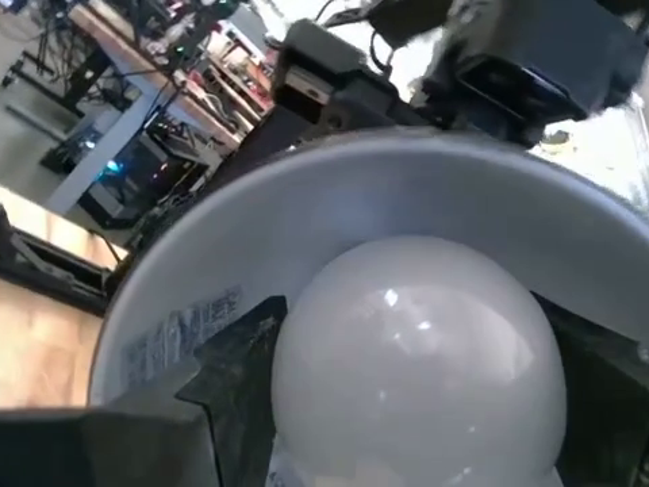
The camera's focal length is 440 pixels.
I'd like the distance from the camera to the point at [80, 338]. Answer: About 48.4 cm.
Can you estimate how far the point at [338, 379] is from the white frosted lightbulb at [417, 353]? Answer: About 1.4 cm.
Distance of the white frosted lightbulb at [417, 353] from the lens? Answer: About 7.4 cm.
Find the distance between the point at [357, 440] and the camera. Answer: About 7.5 cm.
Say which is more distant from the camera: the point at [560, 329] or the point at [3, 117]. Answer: The point at [3, 117].
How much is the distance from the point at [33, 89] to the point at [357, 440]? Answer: About 353.9 cm.
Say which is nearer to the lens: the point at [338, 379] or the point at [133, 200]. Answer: The point at [338, 379].
